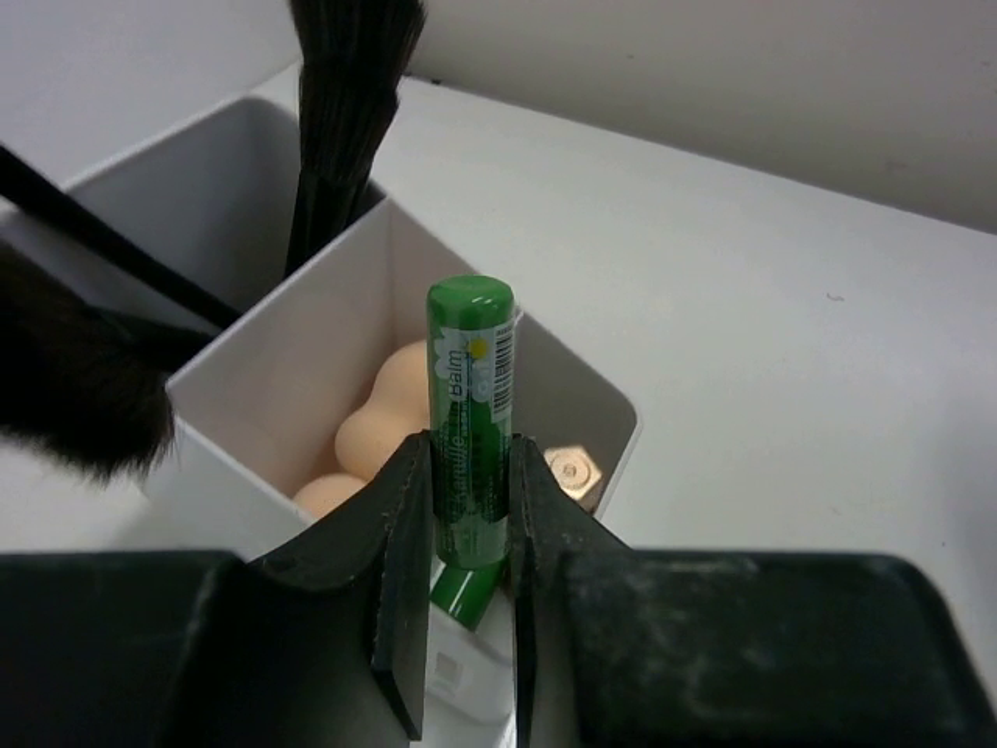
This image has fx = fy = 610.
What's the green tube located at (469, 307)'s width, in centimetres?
1.7
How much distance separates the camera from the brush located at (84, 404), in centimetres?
9.5
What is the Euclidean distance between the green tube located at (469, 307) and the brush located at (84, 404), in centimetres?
6.7
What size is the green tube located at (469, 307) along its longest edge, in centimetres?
6.7
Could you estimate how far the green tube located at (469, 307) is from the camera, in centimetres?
12.0
